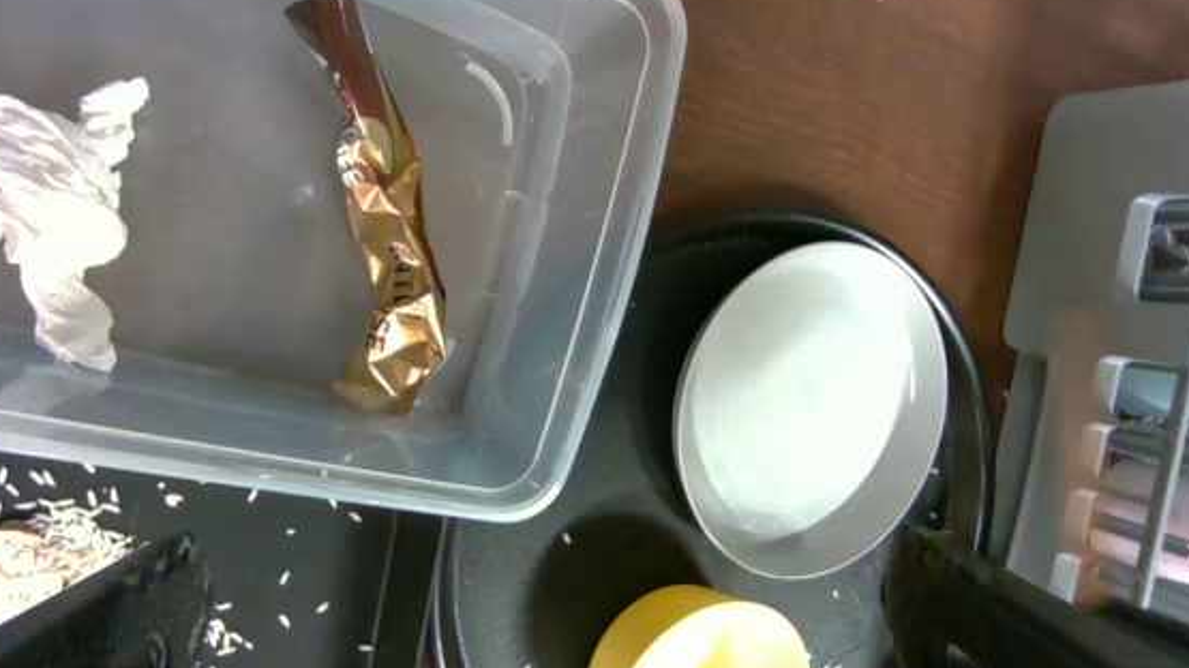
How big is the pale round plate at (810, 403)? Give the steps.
Real span ≈ 18.8 cm
Opposite edges: (810, 245), (810, 574)
Span in pixels = 574 - 245 = 329 px
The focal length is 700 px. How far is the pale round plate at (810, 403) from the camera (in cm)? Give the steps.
Distance from the camera = focal length * real span / span in pixels = 700 * 18.8 / 329 = 40.0 cm
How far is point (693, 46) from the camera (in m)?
0.354
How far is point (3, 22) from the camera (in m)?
0.243
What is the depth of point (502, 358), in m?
0.308
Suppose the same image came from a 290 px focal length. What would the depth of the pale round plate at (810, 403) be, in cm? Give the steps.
Distance from the camera = focal length * real span / span in pixels = 290 * 18.8 / 329 = 16.6 cm
